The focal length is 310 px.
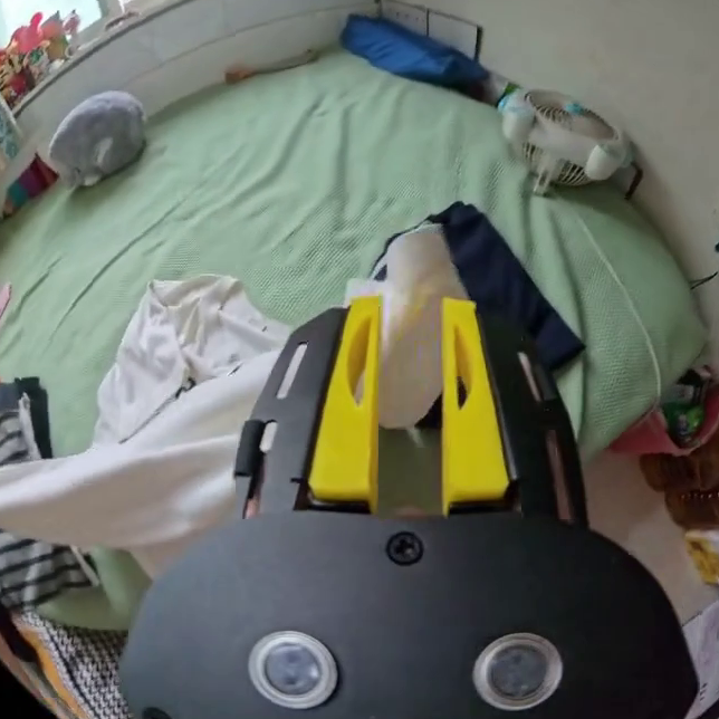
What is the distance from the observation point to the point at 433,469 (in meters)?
0.349

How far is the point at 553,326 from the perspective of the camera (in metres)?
0.351

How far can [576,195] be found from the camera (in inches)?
16.77

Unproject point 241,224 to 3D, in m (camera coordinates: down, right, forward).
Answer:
(-0.231, -0.219, 0.514)

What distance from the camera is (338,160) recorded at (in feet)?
1.779

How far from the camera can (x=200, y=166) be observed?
63.5cm

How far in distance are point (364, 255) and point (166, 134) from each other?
3.055 ft

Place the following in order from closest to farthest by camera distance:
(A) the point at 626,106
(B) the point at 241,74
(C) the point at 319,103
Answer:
(A) the point at 626,106 → (C) the point at 319,103 → (B) the point at 241,74

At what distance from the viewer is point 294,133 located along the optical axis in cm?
60.9

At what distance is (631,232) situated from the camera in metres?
0.382

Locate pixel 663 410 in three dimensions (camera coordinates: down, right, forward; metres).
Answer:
(0.142, 0.643, 0.464)

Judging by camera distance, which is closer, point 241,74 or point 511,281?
point 511,281

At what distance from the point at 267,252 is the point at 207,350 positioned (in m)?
0.177

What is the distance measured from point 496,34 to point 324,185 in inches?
26.61

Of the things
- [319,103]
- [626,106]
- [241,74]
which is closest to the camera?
[626,106]

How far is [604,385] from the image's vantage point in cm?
33.2

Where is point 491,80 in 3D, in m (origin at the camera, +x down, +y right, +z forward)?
(-0.782, 0.344, 0.597)

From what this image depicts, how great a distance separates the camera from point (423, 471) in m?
0.350

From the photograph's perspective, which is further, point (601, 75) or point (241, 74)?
point (241, 74)

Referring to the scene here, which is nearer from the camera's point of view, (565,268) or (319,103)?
(565,268)

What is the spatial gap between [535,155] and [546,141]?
55 millimetres

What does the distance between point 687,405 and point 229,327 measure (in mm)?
898

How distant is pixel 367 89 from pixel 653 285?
84.3 cm
